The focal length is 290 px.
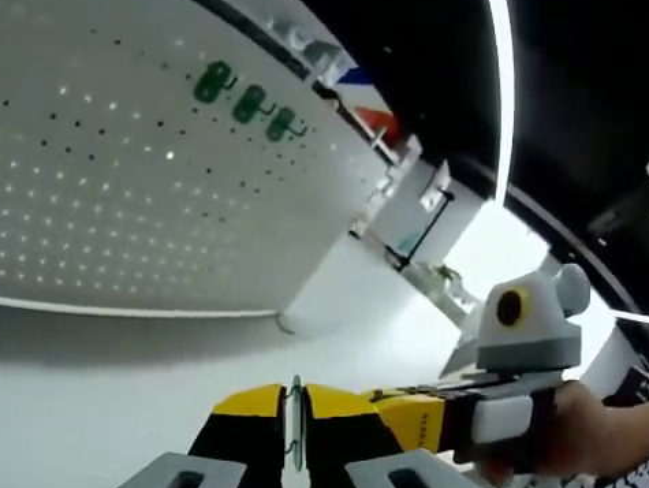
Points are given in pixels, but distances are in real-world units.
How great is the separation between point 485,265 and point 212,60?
5497 mm

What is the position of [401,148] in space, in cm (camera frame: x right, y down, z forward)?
(131.4, -159.4, 460.2)

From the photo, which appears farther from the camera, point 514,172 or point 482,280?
point 482,280

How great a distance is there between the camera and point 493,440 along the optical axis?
0.307 feet

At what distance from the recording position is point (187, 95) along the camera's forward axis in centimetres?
22.4

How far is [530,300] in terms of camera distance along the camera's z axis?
0.476ft

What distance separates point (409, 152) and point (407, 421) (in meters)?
5.044

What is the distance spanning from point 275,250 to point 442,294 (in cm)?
312.3

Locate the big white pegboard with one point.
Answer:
(107, 146)

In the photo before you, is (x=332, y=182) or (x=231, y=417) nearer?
(x=231, y=417)

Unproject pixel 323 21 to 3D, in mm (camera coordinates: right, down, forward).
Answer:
(72, -2464, 2536)

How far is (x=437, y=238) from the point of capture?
5192 millimetres

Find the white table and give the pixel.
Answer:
(11,420)

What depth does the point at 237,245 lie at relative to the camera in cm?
39.4

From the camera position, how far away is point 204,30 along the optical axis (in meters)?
0.192

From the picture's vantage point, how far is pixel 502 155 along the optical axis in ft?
10.644

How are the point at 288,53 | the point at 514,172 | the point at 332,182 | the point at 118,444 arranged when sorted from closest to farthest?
the point at 118,444, the point at 332,182, the point at 288,53, the point at 514,172

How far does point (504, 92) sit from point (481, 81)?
0.585 metres

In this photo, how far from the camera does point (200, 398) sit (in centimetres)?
29.9
